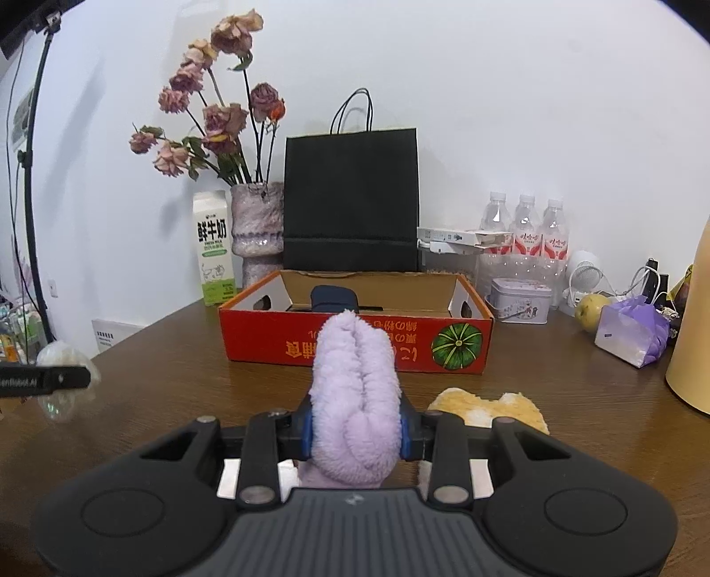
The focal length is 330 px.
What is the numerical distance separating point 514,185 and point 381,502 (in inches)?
26.84

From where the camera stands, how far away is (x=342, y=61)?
55.7cm

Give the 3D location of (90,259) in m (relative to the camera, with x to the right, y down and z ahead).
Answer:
(-1.001, -0.228, 0.927)

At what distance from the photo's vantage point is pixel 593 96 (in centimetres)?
44.6

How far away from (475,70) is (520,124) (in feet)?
0.49

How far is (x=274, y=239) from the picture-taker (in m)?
0.62

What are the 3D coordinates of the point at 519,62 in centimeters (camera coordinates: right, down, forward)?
(34.3, -54.1, 47.0)

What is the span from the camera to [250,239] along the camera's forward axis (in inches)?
24.12

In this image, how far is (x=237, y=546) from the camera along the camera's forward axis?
41mm

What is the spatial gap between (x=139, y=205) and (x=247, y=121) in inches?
18.59

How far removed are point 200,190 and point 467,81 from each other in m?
0.69

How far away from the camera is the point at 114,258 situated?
890mm

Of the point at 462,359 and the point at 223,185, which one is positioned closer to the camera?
the point at 462,359

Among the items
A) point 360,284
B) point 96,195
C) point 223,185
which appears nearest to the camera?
point 360,284

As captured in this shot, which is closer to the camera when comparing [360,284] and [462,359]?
[462,359]

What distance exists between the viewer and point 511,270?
0.58 meters

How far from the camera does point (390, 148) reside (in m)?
0.51

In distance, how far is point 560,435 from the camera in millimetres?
254

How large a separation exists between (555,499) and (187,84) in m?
0.66

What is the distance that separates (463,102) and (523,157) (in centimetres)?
16.7

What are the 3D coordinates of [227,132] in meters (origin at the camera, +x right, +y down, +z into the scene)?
(-0.226, -0.329, 0.480)

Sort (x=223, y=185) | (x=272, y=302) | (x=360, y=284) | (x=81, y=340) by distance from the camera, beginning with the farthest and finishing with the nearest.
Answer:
(x=81, y=340)
(x=223, y=185)
(x=360, y=284)
(x=272, y=302)

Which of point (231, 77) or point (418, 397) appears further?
point (231, 77)
